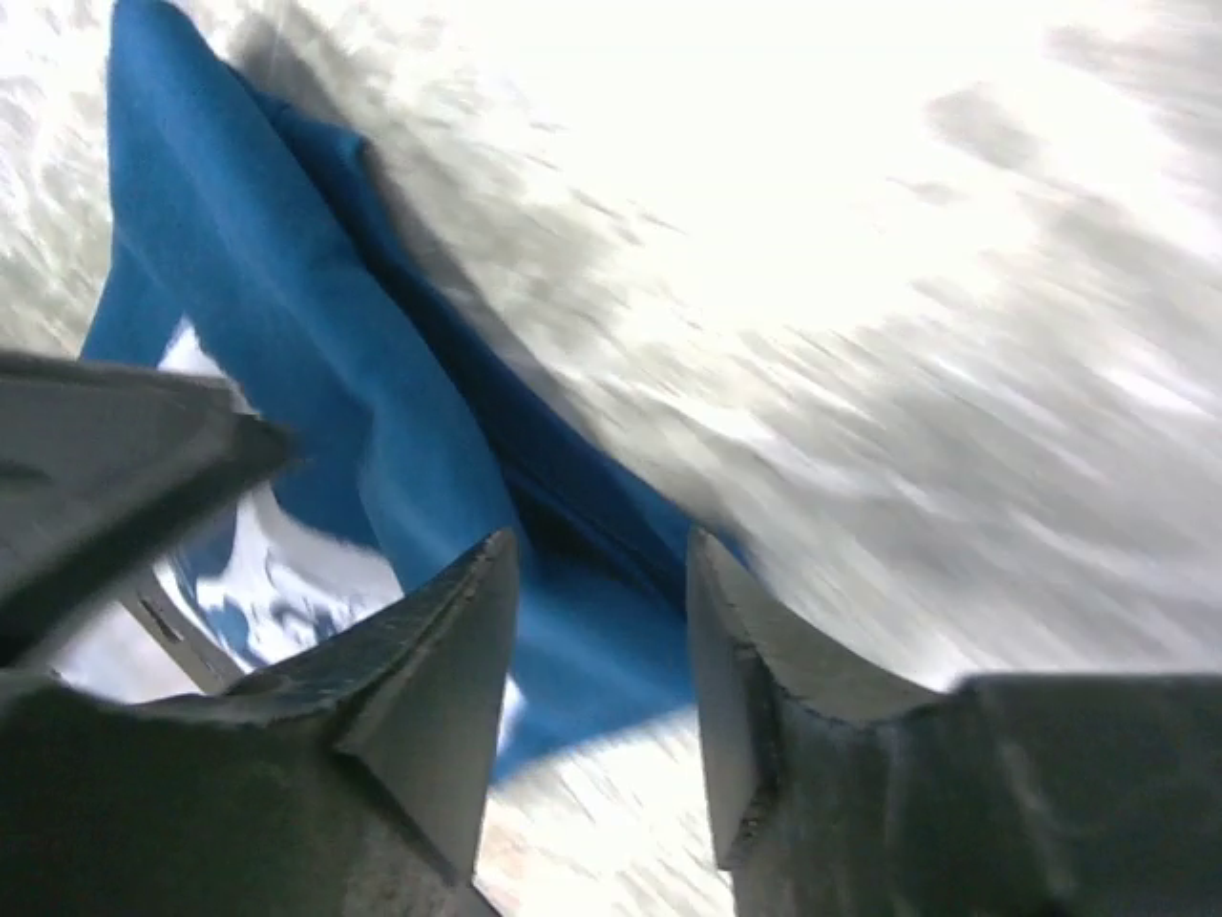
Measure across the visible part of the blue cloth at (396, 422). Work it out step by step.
Actual size ~ 21.1 cm
Endpoints: (109, 134), (678, 705)
Size in the image = sqrt((678 - 109)**2 + (705 - 134)**2) = 806 px
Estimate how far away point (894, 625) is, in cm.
17.3
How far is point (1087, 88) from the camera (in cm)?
10.8
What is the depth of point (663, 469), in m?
0.188
